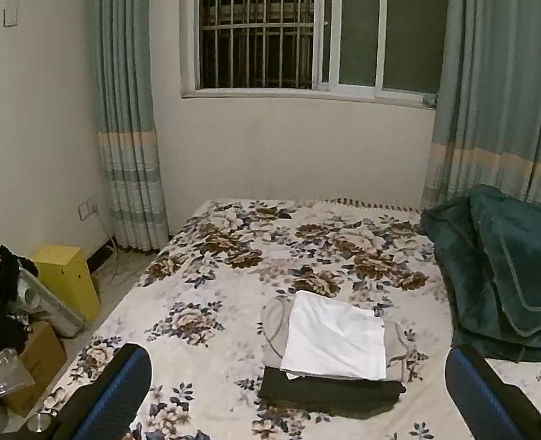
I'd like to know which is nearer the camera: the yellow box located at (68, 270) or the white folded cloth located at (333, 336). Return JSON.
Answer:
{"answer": "white folded cloth"}
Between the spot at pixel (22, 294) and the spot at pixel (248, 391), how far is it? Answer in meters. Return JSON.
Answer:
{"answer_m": 1.04}
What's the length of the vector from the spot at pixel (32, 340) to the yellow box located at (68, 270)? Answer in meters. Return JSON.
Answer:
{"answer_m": 0.40}
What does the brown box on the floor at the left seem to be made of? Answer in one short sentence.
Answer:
It seems to be made of cardboard.
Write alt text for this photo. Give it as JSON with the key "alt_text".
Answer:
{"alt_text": "Folded clothes lie on a floral bedspread beneath a window with blue-green curtains, with gripper fingers at the lower edges."}
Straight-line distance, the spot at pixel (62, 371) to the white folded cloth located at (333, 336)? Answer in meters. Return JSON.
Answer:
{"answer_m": 1.33}
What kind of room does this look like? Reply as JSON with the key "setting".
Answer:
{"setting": "bedroom"}
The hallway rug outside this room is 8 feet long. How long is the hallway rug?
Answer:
The hallway rug is 8 feet long.
